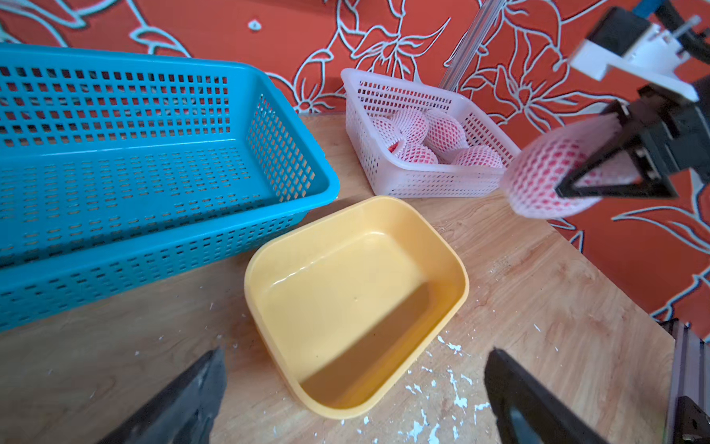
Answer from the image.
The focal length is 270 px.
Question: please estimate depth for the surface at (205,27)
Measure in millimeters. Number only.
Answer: 380

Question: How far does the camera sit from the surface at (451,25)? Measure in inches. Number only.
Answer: 25.9

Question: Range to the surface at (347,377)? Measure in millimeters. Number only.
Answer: 276

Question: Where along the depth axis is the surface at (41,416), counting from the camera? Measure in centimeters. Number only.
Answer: 19.7

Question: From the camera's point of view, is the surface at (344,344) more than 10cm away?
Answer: Yes.

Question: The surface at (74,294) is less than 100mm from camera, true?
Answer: No.

